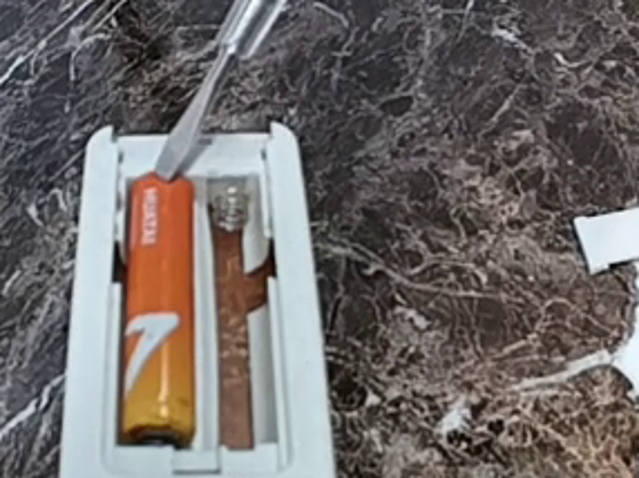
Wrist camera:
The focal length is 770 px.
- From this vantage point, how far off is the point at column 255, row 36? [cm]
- 11.0cm
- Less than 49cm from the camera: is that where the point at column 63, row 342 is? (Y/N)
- Y
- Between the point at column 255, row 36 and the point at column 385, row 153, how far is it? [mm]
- 250mm
